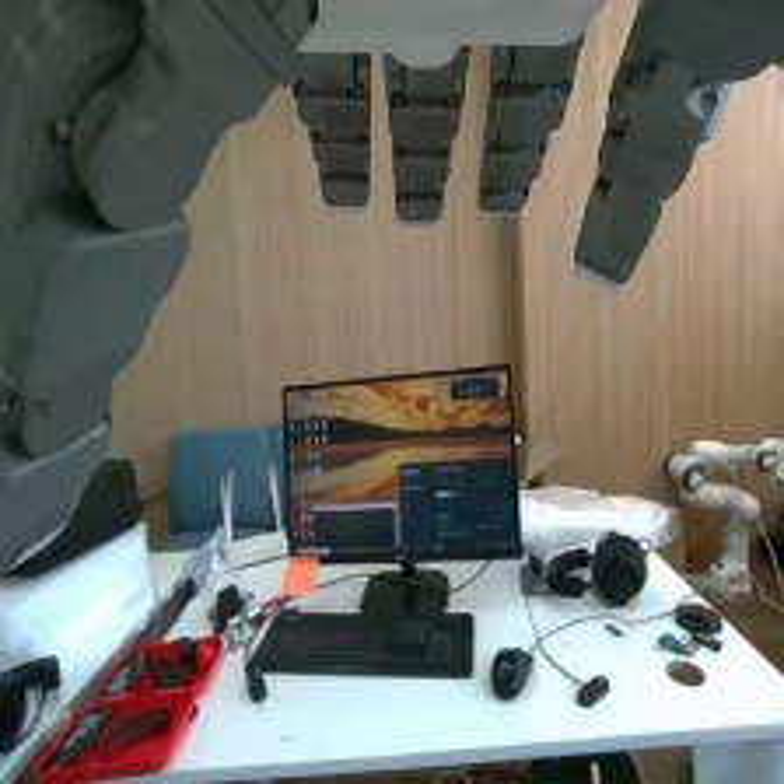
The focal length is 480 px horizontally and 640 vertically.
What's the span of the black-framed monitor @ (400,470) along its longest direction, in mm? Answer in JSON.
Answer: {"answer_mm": 532}
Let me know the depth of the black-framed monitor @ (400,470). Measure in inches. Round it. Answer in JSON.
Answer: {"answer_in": 44}
